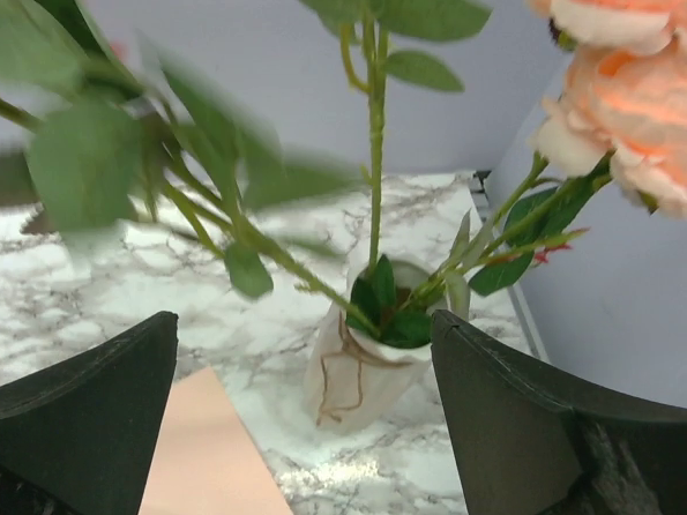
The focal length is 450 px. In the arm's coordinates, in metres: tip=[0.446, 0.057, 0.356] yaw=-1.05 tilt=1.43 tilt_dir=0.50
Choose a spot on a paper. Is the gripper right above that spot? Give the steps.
Paper: at (210, 483)
Going straight down, the gripper lands at: (278, 466)
Offset right in the image ≈ -0.063 m
Offset up in the image ≈ -0.015 m
Image right, in the arm's axes = (cos(yaw), sin(yaw)) = (cos(-1.05), sin(-1.05)) = (0.498, -0.867)
Image up, in the arm's axes = (-sin(yaw), cos(yaw)) = (0.867, 0.498)
Move = offset right × image right + offset up × image up = -0.063 × (0.498, -0.867) + (-0.015) × (0.867, 0.498) = (-0.044, 0.047) m
Target = tip + move = (0.446, 0.057) + (-0.044, 0.047) = (0.402, 0.104) m
Length of the move = √((-0.044)² + 0.047²) = 0.064 m
Lined up (within 0.02 m)? 0.064 ≥ 0.02, so no
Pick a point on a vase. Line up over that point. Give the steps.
Vase: at (357, 377)
Going straight down, the gripper lands at: (278, 466)
Offset right in the image ≈ 0.044 m
Offset up in the image ≈ 0.027 m
Image right, in the arm's axes = (cos(yaw), sin(yaw)) = (cos(-1.05), sin(-1.05)) = (0.498, -0.867)
Image up, in the arm's axes = (-sin(yaw), cos(yaw)) = (0.867, 0.498)
Move = offset right × image right + offset up × image up = 0.044 × (0.498, -0.867) + 0.027 × (0.867, 0.498) = (0.045, -0.025) m
Target = tip + move = (0.446, 0.057) + (0.045, -0.025) = (0.491, 0.032) m
Length of the move = √(0.045² + (-0.025)²) = 0.051 m
Lined up before moving (within 0.02 m)? 0.051 ≥ 0.02, so no
